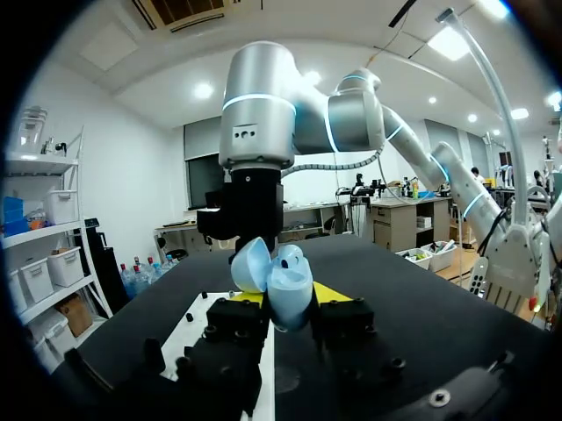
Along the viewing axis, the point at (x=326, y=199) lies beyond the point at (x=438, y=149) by 2.41 m.
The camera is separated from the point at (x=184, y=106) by 2.11 m.
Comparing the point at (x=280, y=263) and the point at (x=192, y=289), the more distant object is the point at (x=192, y=289).
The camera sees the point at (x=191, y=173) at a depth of 2.98 m.
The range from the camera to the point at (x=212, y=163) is 3.00 m.
